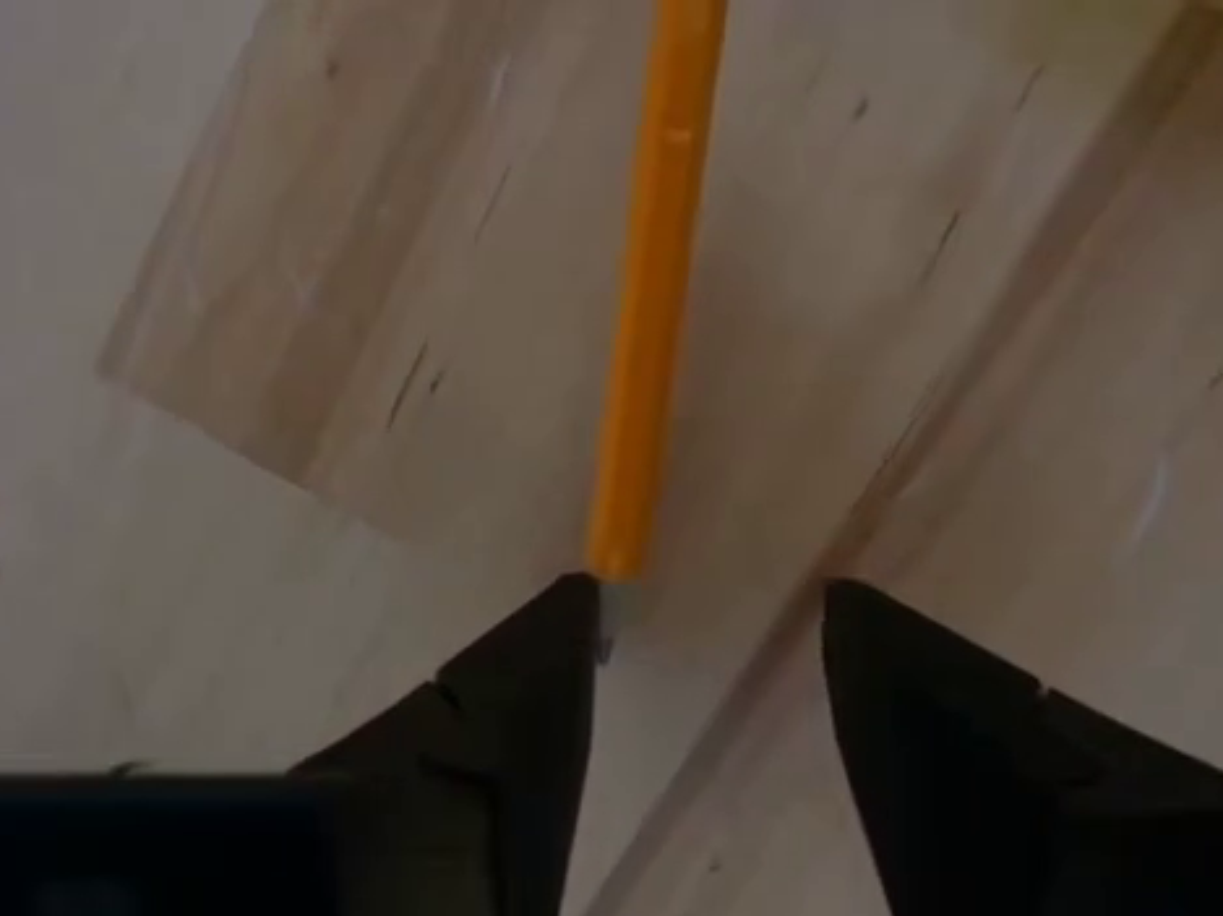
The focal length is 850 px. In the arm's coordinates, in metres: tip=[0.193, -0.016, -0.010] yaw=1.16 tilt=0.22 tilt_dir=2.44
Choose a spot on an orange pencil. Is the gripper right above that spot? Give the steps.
Orange pencil: pixel (684, 56)
Spot straight below the gripper: (720, 616)
Offset right in the image ≈ -0.006 m
Offset up in the image ≈ 0.067 m
Image right, in the arm's axes = (cos(yaw), sin(yaw)) = (cos(1.16), sin(1.16)) = (0.399, 0.917)
Image up, in the arm's axes = (-sin(yaw), cos(yaw)) = (-0.917, 0.399)
Move = offset right * image right + offset up * image up = -0.006 * (0.399, 0.917) + 0.067 * (-0.917, 0.399) = (-0.064, 0.021) m
New position = tip + move = (0.193, -0.016) + (-0.064, 0.021) = (0.129, 0.005) m
Distance to move = sqrt((-0.064)^2 + 0.021^2) = 0.067 m
Lined up (within 0.02 m)? 0.067 >= 0.02, so no
